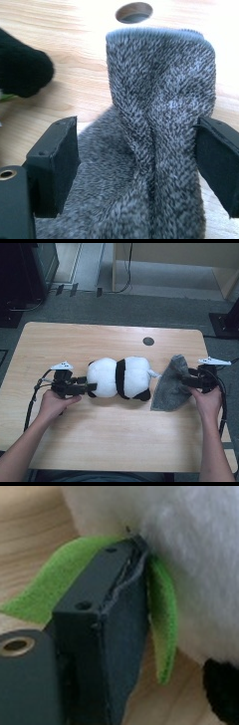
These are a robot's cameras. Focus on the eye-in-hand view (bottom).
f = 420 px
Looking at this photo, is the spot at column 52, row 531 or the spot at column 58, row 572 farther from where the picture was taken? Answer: the spot at column 52, row 531
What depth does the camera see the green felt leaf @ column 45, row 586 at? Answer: 114 millimetres
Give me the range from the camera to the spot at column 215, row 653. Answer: 102 millimetres
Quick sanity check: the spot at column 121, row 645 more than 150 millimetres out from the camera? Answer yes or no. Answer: no
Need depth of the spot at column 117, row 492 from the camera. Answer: 97 millimetres
